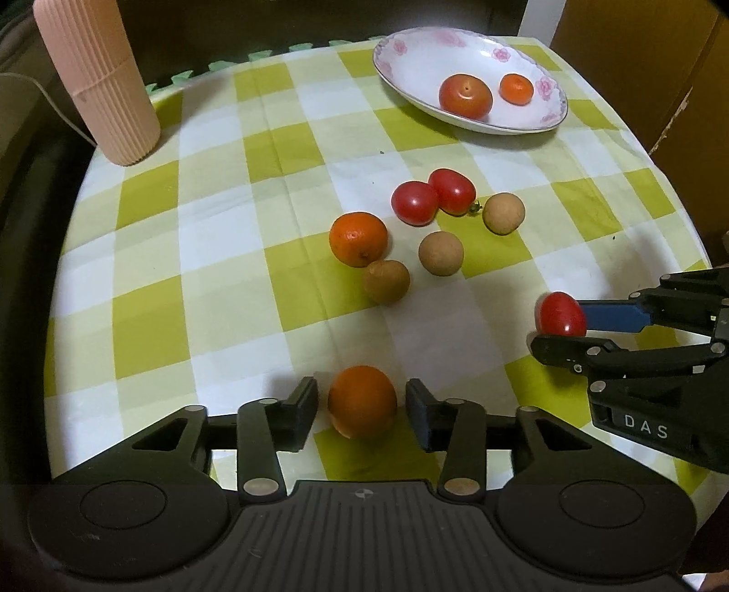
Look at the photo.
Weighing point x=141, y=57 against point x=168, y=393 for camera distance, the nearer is point x=168, y=393.
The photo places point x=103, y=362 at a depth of 16.6 cm.
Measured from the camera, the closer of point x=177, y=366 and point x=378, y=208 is point x=177, y=366.
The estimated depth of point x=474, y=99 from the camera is 20.8 cm.
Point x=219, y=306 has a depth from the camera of 18.5 cm.
